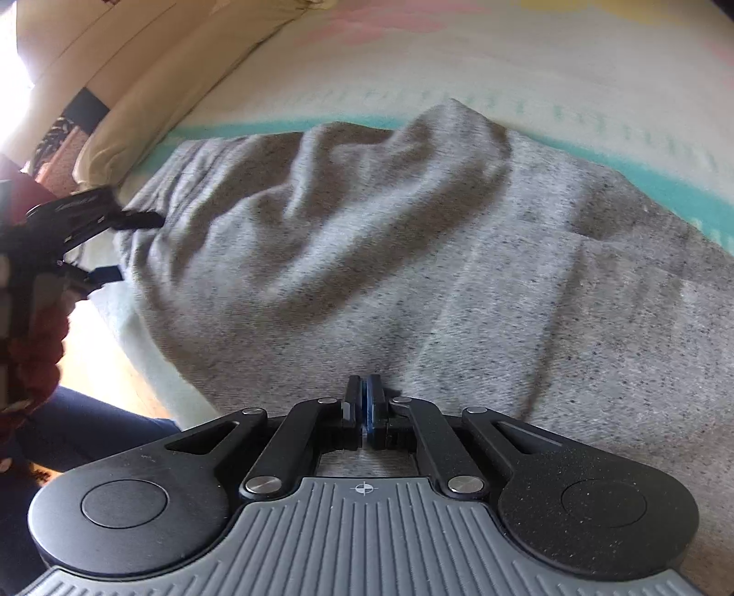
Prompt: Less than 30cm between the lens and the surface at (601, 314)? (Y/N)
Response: Y

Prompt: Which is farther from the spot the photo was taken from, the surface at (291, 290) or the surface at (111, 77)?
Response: surface at (111, 77)

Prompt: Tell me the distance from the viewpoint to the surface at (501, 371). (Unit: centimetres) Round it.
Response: 15

